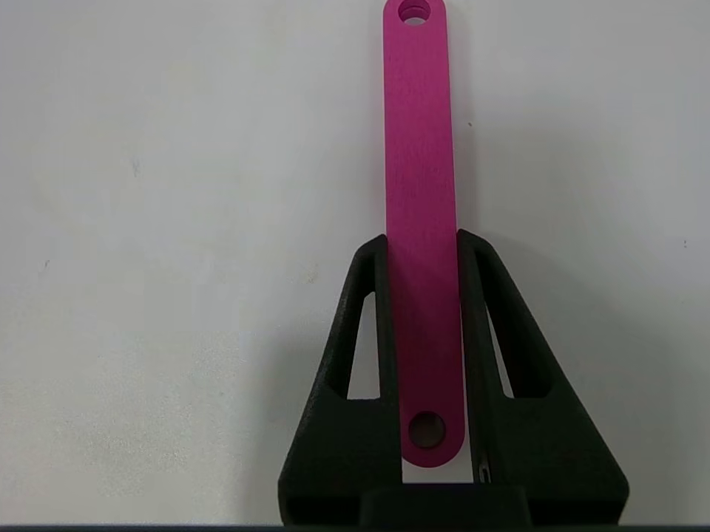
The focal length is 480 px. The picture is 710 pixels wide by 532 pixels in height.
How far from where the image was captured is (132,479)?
0.124 meters

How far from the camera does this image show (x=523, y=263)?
12.6 centimetres

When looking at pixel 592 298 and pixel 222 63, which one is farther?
pixel 222 63

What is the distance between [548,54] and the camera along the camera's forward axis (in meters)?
0.137

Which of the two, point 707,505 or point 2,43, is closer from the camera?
point 707,505

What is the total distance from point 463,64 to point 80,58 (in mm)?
114

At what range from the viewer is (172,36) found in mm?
149

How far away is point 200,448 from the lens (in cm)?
12.4

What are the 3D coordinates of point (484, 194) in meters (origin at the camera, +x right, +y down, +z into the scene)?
(0.036, -0.020, 0.131)

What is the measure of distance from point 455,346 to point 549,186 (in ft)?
0.171

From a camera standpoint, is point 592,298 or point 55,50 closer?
point 592,298

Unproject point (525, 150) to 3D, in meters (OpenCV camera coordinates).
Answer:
(0.048, -0.032, 0.132)

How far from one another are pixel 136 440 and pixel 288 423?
0.129ft

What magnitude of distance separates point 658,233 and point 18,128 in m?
0.184

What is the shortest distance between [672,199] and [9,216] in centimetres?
18.5

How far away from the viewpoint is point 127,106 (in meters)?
0.146

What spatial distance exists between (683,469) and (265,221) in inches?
4.90

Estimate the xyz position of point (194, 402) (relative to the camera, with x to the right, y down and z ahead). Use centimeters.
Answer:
(-4.1, 3.5, 12.7)

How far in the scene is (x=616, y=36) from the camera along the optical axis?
136 millimetres

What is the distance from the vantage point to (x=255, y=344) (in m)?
0.128

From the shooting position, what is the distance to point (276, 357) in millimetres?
127
